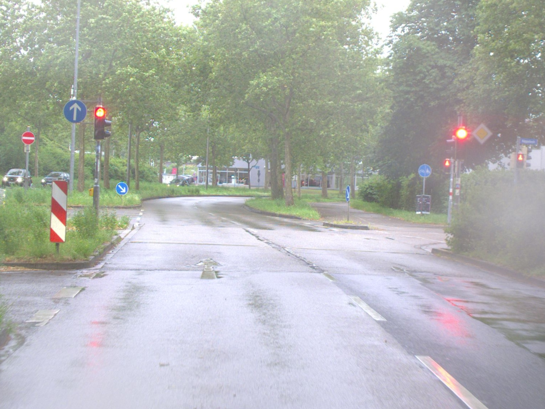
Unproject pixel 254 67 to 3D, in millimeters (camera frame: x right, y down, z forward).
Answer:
(-920, -6984, 63566)

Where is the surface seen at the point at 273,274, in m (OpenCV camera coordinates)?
(0.02, 1.10, 19.60)

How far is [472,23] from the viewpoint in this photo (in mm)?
68775

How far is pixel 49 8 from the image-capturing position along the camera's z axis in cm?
6310

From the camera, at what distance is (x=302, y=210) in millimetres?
59282

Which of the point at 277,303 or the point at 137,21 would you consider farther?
the point at 137,21

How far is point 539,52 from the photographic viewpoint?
56.0 metres

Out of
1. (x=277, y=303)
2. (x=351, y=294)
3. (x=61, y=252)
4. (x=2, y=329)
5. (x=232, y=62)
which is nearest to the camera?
(x=2, y=329)

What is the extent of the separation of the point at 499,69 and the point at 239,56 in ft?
42.9

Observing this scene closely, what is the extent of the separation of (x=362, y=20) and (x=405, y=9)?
28.6ft

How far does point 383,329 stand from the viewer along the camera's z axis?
501 inches

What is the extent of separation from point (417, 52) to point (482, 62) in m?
3.75

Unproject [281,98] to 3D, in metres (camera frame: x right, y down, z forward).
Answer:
(0.50, -6.12, 71.55)

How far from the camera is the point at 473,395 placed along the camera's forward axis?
894cm

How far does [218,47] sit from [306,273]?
4918 centimetres

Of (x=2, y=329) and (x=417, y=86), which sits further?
(x=417, y=86)

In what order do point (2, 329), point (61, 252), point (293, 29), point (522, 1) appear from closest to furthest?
point (2, 329) < point (61, 252) < point (522, 1) < point (293, 29)

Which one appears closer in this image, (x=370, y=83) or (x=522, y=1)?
(x=522, y=1)

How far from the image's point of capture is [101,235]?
2462 centimetres

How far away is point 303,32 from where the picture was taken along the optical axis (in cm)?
6682

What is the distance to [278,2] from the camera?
61911 mm

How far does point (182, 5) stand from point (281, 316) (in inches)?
2647

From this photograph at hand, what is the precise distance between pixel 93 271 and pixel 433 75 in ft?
166
